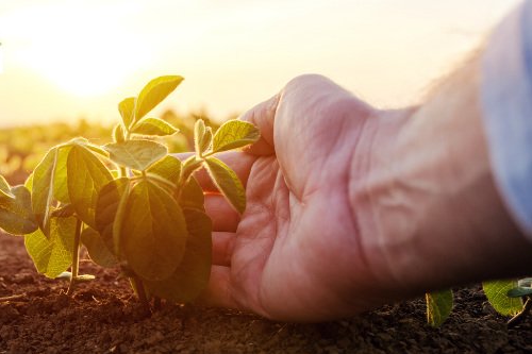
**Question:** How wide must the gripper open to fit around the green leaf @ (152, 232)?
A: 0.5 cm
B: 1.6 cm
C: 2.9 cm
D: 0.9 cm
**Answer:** C

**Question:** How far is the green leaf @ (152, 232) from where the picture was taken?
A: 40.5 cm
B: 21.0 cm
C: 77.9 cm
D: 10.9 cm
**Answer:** A

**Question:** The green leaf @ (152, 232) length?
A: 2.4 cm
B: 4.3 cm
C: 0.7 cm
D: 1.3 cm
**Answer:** B

